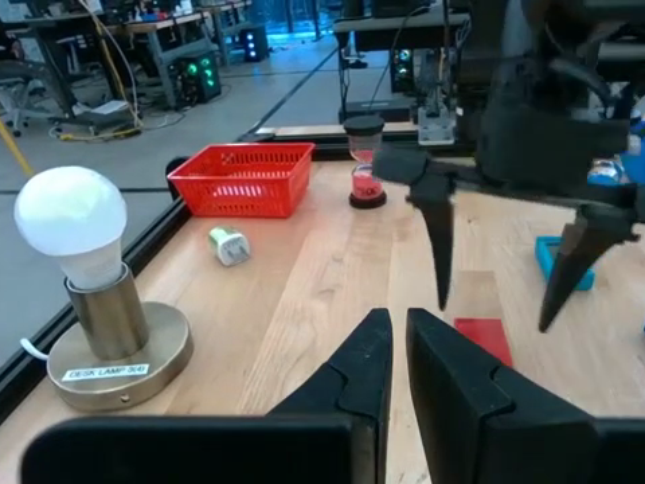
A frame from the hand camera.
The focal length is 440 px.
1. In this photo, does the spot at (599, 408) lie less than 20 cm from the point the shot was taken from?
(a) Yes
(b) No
b
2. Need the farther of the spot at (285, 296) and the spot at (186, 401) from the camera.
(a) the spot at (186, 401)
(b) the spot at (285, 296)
b
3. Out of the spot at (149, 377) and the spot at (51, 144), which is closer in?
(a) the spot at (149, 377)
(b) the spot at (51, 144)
a
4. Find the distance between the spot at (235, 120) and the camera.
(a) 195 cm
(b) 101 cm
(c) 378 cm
c
